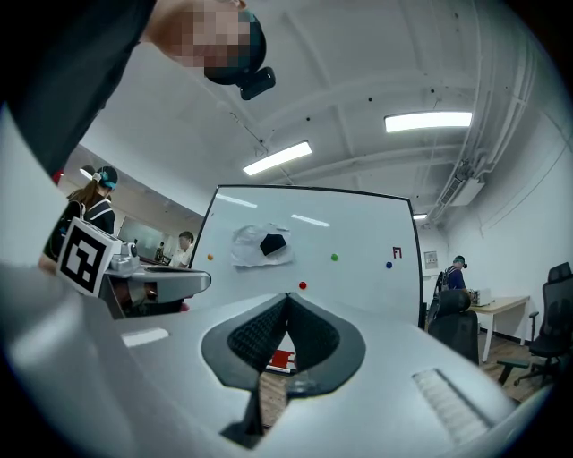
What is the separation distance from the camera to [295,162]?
9.535 feet

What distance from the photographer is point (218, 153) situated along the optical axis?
279.8cm

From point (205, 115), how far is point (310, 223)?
3.04 meters

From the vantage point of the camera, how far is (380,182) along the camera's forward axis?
8.907 feet

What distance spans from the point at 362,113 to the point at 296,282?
2623mm

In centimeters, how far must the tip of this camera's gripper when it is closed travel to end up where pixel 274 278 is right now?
49.3

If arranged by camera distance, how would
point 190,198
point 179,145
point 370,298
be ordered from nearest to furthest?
point 370,298 < point 179,145 < point 190,198

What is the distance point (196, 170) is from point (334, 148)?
3428 millimetres

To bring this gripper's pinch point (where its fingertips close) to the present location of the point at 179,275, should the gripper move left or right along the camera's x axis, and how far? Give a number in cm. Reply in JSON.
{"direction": "left", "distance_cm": 12.3}

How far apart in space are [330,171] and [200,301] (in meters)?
3.10

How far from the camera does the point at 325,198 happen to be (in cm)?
69.3

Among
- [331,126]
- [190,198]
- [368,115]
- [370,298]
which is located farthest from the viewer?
[190,198]

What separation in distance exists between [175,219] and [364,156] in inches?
216.79

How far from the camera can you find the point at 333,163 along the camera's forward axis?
267.8cm

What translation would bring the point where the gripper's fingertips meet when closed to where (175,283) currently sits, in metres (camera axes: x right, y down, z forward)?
(-0.124, 0.012, 0.016)

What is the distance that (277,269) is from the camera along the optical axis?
0.58 meters

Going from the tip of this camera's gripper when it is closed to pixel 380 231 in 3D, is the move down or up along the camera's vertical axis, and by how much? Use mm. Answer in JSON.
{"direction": "up", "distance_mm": 31}

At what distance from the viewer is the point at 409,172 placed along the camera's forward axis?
2.17 meters

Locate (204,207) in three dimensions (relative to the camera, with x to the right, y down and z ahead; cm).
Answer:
(-254.5, -59.7, 367.5)

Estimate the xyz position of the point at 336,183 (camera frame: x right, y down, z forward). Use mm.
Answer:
(1155, -1048, 3102)

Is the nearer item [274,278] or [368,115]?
[274,278]

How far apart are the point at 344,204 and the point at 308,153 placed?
1417 millimetres

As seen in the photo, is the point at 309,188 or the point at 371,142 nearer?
the point at 309,188

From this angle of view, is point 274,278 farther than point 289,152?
No

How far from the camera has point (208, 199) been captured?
3713 mm

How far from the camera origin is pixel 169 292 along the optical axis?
0.374 ft

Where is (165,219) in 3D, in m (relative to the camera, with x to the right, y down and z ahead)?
(-4.223, -0.246, 3.659)
